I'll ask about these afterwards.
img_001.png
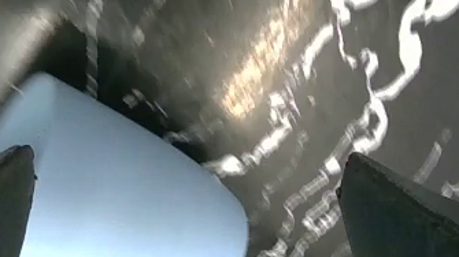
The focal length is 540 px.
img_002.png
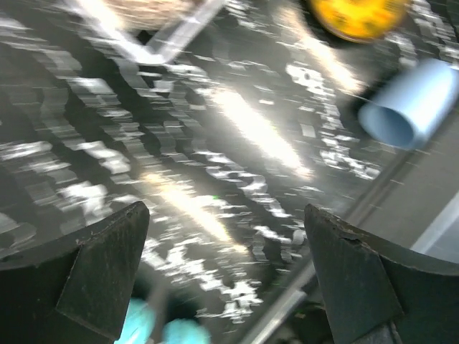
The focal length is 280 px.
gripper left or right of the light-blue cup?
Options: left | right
left
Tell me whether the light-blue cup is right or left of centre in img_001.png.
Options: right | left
left
